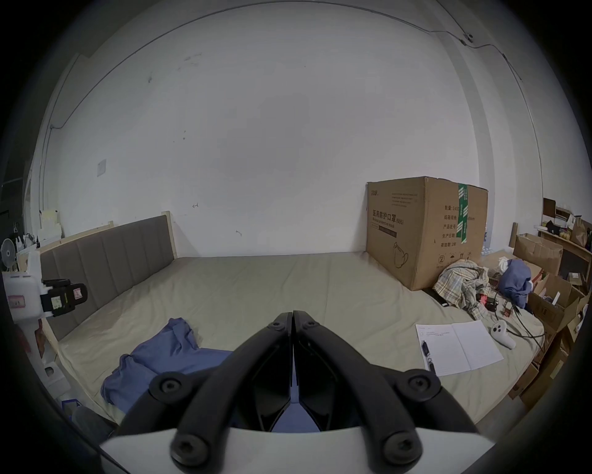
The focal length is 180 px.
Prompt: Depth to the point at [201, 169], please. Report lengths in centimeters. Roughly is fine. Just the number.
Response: 109

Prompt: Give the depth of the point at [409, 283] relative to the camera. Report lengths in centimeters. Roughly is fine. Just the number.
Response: 68

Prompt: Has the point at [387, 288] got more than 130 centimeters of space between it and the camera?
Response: No

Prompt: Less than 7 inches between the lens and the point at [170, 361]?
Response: No

